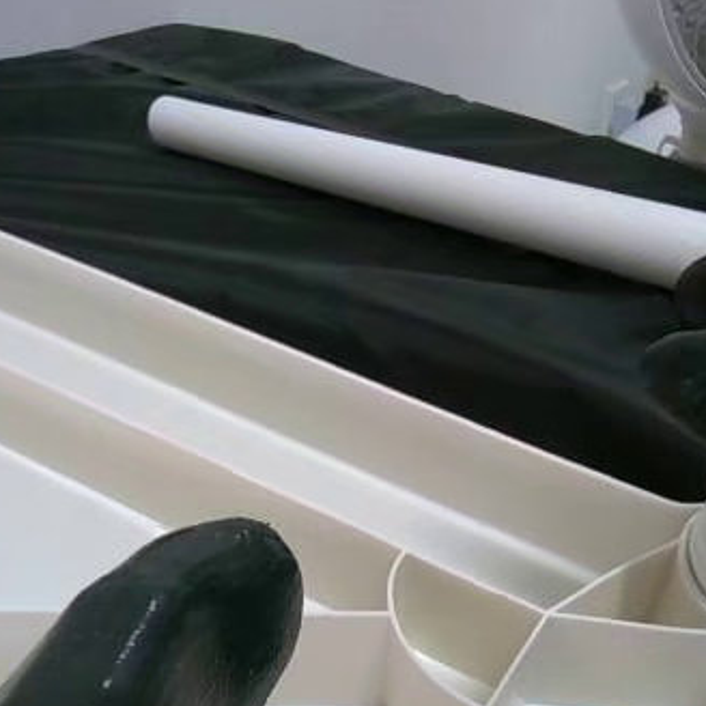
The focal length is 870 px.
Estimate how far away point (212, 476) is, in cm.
21.9
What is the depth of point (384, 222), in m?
0.41
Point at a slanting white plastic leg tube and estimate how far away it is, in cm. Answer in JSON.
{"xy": [633, 237], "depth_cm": 37.8}
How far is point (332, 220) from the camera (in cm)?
40.0
